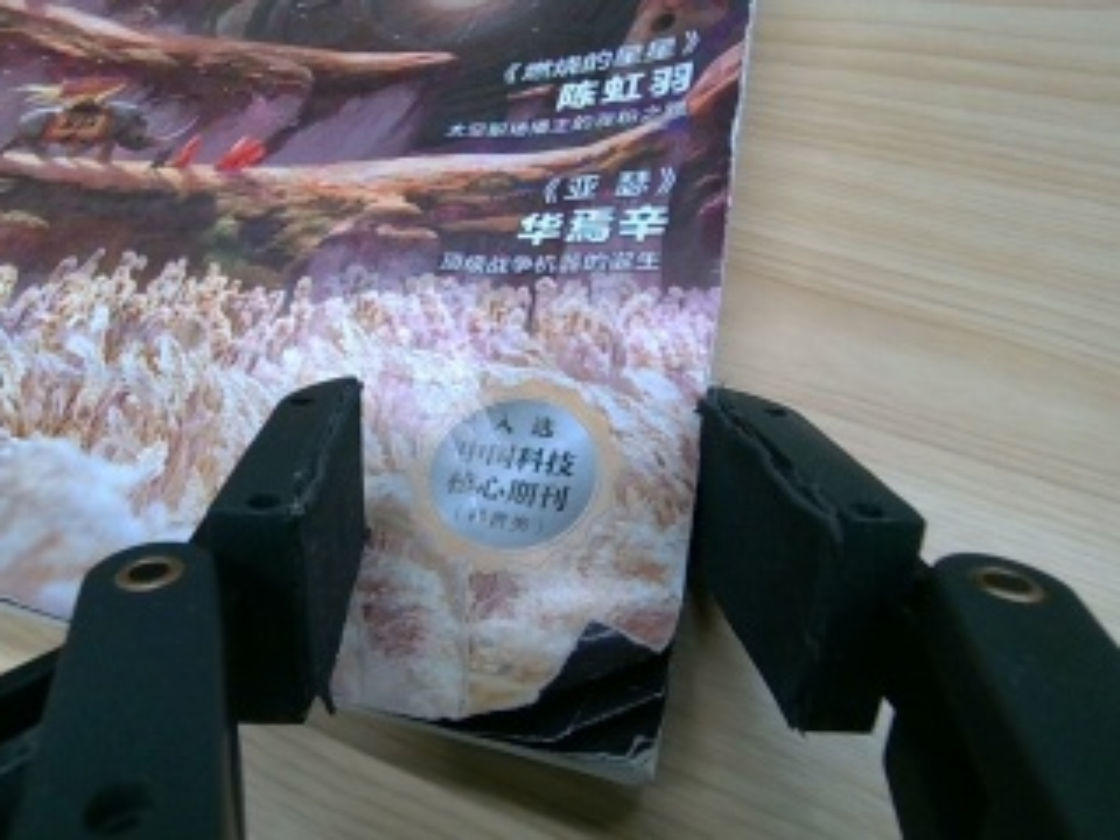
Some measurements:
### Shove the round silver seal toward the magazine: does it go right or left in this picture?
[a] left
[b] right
[a]

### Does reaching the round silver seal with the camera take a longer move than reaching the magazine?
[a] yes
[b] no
[b]

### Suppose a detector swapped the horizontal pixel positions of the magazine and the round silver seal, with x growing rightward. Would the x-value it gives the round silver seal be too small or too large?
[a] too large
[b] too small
[b]

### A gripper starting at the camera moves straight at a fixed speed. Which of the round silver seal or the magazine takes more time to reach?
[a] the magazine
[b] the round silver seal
[a]

